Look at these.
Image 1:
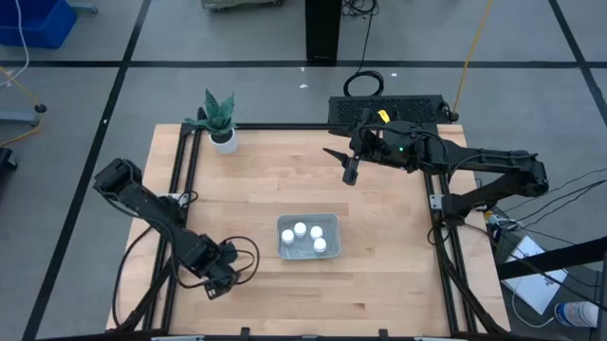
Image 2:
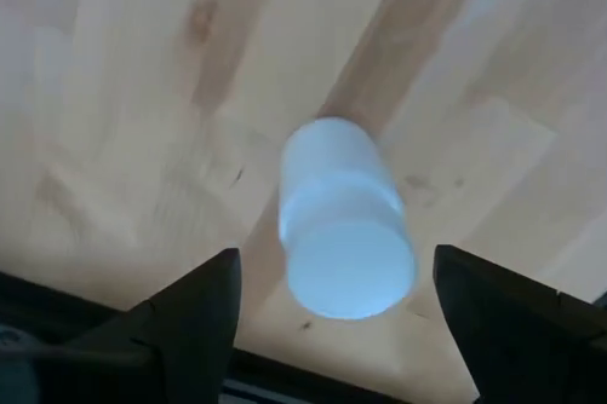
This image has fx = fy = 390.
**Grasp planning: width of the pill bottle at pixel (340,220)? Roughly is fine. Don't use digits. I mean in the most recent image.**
Thirty-seven millimetres

